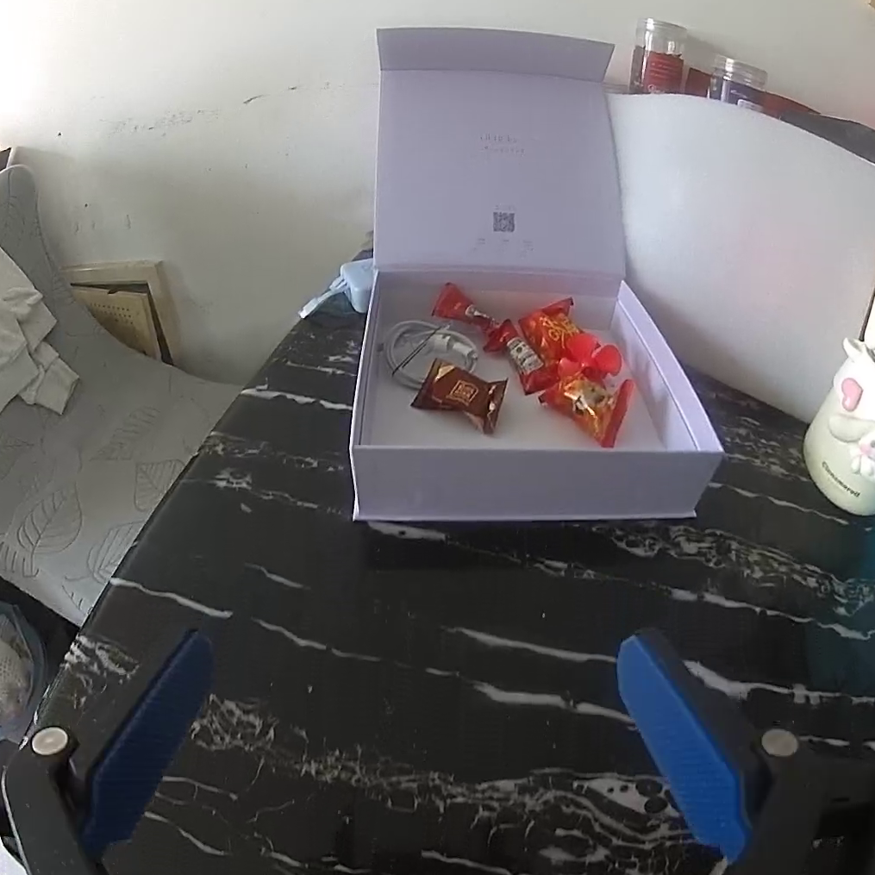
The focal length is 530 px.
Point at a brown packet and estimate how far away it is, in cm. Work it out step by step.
Position in the image: (459, 394)
Opposite edges: (424, 381), (499, 409)
Span in pixels = √((499 − 424)² + (409 − 381)²) = 80 px
Physical span ≈ 5.9 cm
Distance from the camera = focal length × physical span / span in pixels = 530 × 5.9 / 80 = 39.1 cm
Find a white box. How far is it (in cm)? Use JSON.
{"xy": [522, 473], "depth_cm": 29.0}
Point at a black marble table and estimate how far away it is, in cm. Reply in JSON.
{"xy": [436, 611], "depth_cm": 27.7}
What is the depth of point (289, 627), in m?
0.269
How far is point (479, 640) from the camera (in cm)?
26.5
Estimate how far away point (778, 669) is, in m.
0.240
